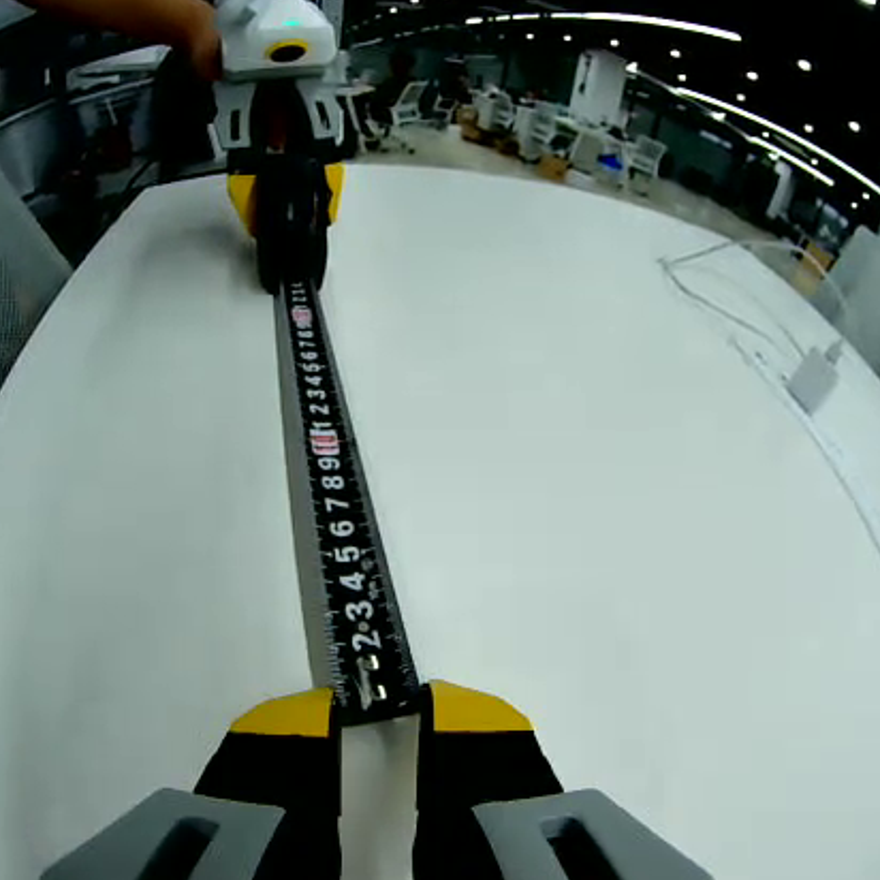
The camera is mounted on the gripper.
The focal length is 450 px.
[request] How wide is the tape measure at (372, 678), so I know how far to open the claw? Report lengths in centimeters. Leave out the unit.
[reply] 2.8
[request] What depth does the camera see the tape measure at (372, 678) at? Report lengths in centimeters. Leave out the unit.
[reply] 11.8
